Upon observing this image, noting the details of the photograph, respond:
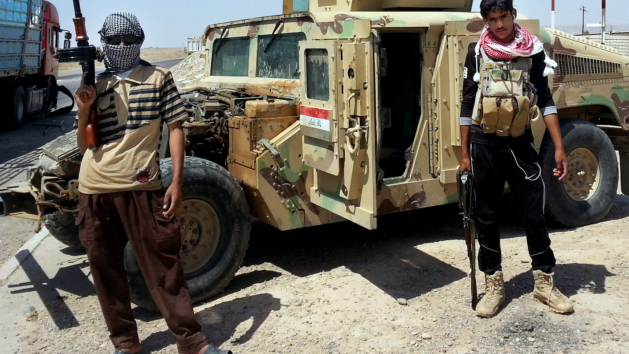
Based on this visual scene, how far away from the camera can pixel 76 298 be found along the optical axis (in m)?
4.52

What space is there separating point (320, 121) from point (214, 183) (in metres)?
0.82

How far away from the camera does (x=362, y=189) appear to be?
414cm

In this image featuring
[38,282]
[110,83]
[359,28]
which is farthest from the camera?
[38,282]

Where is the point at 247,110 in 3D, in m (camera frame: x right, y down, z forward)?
(-0.47, -0.47, 4.48)

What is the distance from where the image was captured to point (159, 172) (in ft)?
11.2

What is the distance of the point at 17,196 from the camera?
14.2ft

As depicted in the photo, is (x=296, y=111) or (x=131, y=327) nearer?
(x=131, y=327)

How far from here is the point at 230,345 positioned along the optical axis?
144 inches

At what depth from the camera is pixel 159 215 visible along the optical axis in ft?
11.0

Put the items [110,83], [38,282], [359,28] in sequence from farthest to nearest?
1. [38,282]
2. [359,28]
3. [110,83]

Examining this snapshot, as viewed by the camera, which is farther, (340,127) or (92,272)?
(340,127)

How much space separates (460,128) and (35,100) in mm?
13268

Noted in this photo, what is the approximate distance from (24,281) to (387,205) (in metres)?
2.82

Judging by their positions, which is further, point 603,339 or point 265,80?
point 265,80

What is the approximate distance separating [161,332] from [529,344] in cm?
214

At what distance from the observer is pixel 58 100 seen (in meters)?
20.4

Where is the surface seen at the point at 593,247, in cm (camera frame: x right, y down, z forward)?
(220, 55, 507)

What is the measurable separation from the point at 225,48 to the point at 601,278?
3849mm

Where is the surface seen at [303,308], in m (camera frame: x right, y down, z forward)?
(-0.07, 0.85, 4.13)

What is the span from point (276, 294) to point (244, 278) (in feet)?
1.37

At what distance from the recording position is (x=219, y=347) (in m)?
3.62

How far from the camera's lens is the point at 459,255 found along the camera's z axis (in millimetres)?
4924
